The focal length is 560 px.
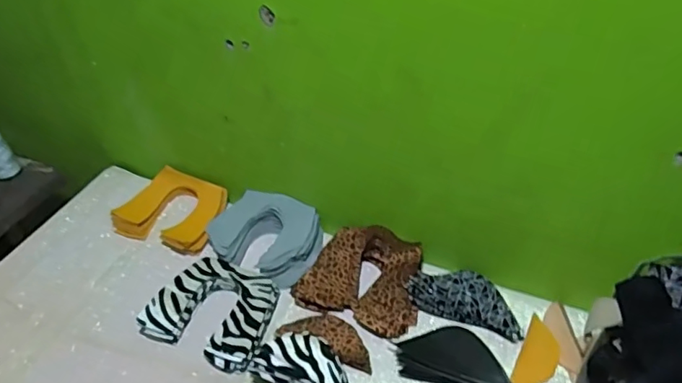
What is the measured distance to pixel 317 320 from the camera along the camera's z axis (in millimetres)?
713

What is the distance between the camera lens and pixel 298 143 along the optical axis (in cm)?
76.2

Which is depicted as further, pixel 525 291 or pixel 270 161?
pixel 270 161

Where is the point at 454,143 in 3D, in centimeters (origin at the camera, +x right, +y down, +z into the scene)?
(13.5, -5.8, 66.3)

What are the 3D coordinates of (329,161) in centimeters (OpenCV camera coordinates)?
(-1.6, -4.1, 76.0)

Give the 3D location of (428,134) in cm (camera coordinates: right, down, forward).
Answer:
(10.5, -6.8, 66.5)

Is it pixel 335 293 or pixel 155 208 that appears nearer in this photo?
pixel 335 293

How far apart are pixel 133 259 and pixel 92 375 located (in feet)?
0.590

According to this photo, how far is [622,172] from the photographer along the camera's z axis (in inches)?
24.53

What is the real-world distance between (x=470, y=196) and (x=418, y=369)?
0.716ft

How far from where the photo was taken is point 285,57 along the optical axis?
0.659 metres

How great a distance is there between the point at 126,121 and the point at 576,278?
2.309ft

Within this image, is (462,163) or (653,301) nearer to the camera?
(653,301)

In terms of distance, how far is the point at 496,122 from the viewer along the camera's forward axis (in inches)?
25.24

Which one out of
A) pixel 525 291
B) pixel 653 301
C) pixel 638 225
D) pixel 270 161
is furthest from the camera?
pixel 270 161

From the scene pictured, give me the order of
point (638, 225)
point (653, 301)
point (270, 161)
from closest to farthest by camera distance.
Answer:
point (653, 301), point (638, 225), point (270, 161)

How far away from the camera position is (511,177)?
0.668 m

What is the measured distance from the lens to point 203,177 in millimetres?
908

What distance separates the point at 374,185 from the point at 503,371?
11.02 inches

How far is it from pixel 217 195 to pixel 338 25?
14.26 inches

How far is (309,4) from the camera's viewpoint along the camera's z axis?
60.2 cm

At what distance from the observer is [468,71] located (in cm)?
61.9

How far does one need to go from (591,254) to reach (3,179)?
0.939 m
